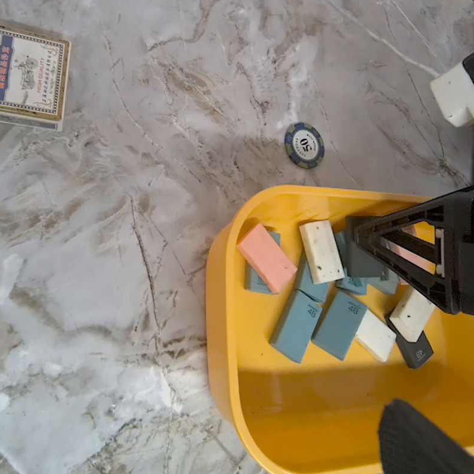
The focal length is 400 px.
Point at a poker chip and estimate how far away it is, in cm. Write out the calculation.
Location: (304, 141)
Endpoints: (293, 124), (314, 166)
Size in pixels = sqrt((314 - 293)^2 + (166 - 124)^2) = 47 px
Physical size: about 4.0 cm
Depth = focal length * physical size / size in pixels = 400 * 4.0 / 47 = 34.0 cm
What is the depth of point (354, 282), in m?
0.321
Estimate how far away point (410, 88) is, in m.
0.420
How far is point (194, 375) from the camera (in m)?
0.284
